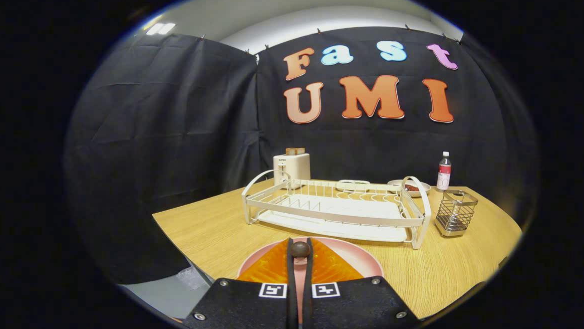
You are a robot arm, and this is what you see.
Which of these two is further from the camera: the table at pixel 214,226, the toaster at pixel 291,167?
I'd go with the toaster.
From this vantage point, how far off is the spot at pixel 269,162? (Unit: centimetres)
The spot at pixel 269,162 sits about 115.8 cm away.
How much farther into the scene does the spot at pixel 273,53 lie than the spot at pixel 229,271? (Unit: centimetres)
Around 88.3 cm deeper.
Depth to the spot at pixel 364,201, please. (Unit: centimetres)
48.0 cm, roughly.
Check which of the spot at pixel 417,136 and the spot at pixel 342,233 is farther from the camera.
The spot at pixel 417,136 is more distant.
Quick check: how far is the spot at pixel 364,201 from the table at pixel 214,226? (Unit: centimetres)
It comes to 45.4 cm.
